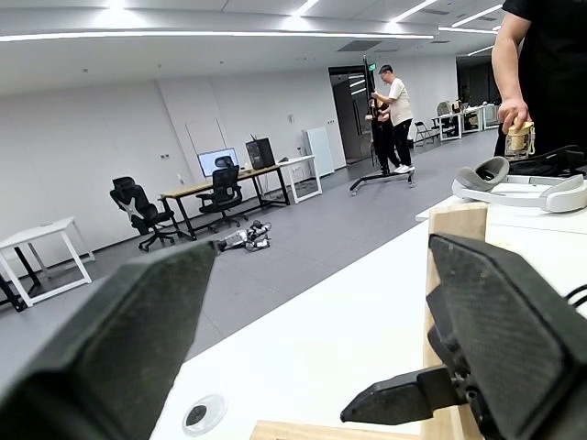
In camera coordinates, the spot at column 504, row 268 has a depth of 6cm.
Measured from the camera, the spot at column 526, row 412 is 5cm away.
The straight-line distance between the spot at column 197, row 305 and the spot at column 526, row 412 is 8cm.
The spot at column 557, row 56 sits 91cm from the camera.
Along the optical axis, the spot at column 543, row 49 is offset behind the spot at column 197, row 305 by 84cm.
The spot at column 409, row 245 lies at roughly 66cm from the camera.
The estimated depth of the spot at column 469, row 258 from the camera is 7cm.
